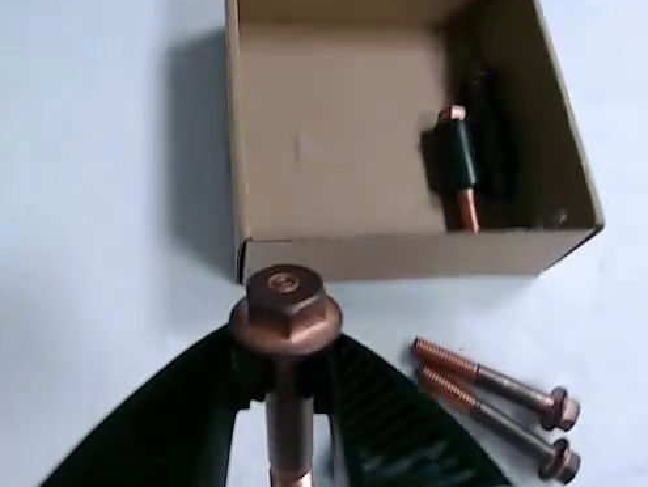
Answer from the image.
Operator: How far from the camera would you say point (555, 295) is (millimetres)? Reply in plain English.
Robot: From the viewpoint of this photo, point (555, 295) is 294 mm away.
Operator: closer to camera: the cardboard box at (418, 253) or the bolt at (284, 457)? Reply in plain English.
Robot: Between the cardboard box at (418, 253) and the bolt at (284, 457), the one that comes first in depth is the bolt.
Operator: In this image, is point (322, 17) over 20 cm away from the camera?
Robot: yes
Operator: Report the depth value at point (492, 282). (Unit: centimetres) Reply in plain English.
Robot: The distance between the lens and point (492, 282) is 29.1 cm.
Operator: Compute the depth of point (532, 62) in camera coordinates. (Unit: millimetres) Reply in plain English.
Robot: Point (532, 62) appears at a camera distance of 297 mm.
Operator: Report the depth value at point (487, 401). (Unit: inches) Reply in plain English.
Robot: From where the picture was taken, point (487, 401) is about 10.4 in away.
